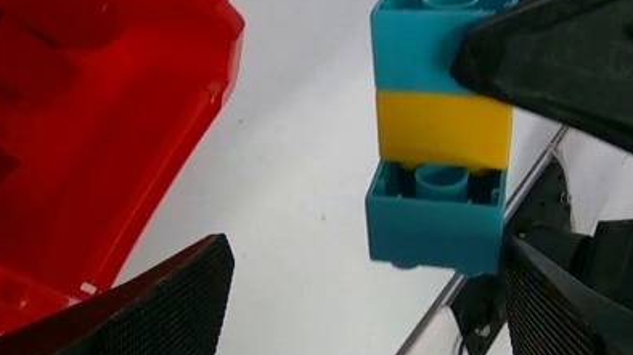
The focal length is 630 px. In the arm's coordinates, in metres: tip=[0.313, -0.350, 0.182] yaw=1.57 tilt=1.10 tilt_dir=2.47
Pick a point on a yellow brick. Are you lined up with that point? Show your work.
Yellow brick: pixel (457, 129)
Where the gripper would land if it went straight down: (73, 185)
Offset right in the picture ≈ 0.011 m
Offset up in the picture ≈ 0.028 m
Picture right, in the arm's axes = (cos(yaw), sin(yaw)) = (cos(1.57), sin(1.57)) = (0.001, 1.000)
Picture up, in the arm's axes = (-sin(yaw), cos(yaw)) = (-1.000, 0.001)
Move = offset right × picture right + offset up × picture up = 0.011 × (0.001, 1.000) + 0.028 × (-1.000, 0.001) = (-0.028, 0.011) m
New position = tip + move = (0.313, -0.350) + (-0.028, 0.011) = (0.285, -0.339) m
Length of the move = √((-0.028)² + 0.011²) = 0.030 m
Lined up (within 0.02 m)? 0.030 ≥ 0.02, so no
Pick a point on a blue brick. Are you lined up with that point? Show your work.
Blue brick: pixel (420, 20)
Where the gripper would land if it went straight down: (73, 185)
Offset right in the picture ≈ -0.001 m
Offset up in the picture ≈ 0.051 m
Picture right, in the arm's axes = (cos(yaw), sin(yaw)) = (cos(1.57), sin(1.57)) = (0.001, 1.000)
Picture up, in the arm's axes = (-sin(yaw), cos(yaw)) = (-1.000, 0.001)
Move = offset right × picture right + offset up × picture up = -0.001 × (0.001, 1.000) + 0.051 × (-1.000, 0.001) = (-0.051, -0.001) m
New position = tip + move = (0.313, -0.350) + (-0.051, -0.001) = (0.262, -0.351) m
Length of the move = √((-0.051)² + (-0.001)²) = 0.051 m
Lined up (within 0.02 m)? 0.051 ≥ 0.02, so no
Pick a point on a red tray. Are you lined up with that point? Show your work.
Red tray: pixel (57, 52)
Where the gripper would land if it went straight down: (73, 185)
Offset right in the picture ≈ -0.011 m
Offset up in the picture ≈ 0.051 m
Picture right, in the arm's axes = (cos(yaw), sin(yaw)) = (cos(1.57), sin(1.57)) = (0.001, 1.000)
Picture up, in the arm's axes = (-sin(yaw), cos(yaw)) = (-1.000, 0.001)
Move = offset right × picture right + offset up × picture up = -0.011 × (0.001, 1.000) + 0.051 × (-1.000, 0.001) = (-0.051, -0.011) m
New position = tip + move = (0.313, -0.350) + (-0.051, -0.011) = (0.262, -0.361) m
Length of the move = √((-0.051)² + (-0.011)²) = 0.052 m
Lined up (within 0.02 m)? 0.052 ≥ 0.02, so no
